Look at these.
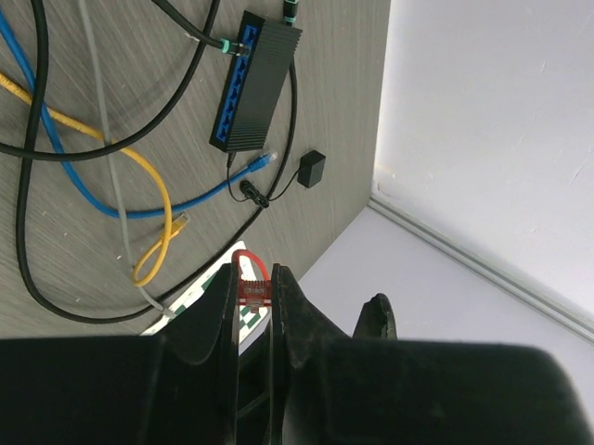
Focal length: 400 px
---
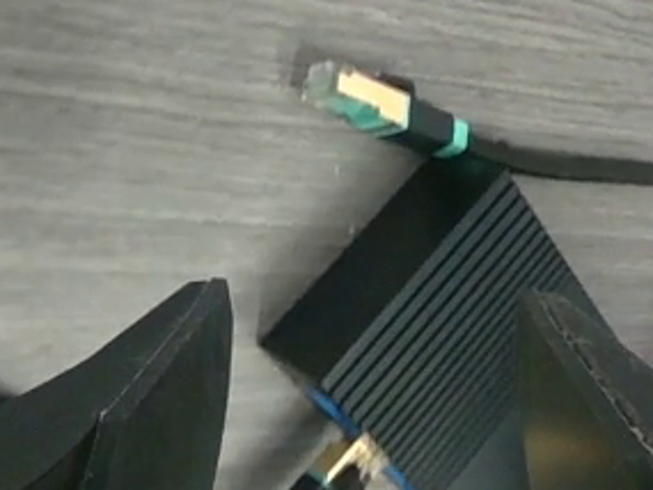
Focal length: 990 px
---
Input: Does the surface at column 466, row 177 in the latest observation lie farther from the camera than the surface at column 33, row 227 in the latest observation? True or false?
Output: true
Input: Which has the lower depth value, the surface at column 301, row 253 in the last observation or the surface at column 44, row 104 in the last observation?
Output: the surface at column 44, row 104 in the last observation
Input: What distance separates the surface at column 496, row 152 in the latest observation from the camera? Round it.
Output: 25 centimetres
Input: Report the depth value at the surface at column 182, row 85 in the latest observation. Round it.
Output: 21 centimetres
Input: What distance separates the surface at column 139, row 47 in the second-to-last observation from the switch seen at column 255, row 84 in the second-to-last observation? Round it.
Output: 13 centimetres
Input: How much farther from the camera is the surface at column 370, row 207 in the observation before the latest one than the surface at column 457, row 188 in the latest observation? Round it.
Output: 84 centimetres
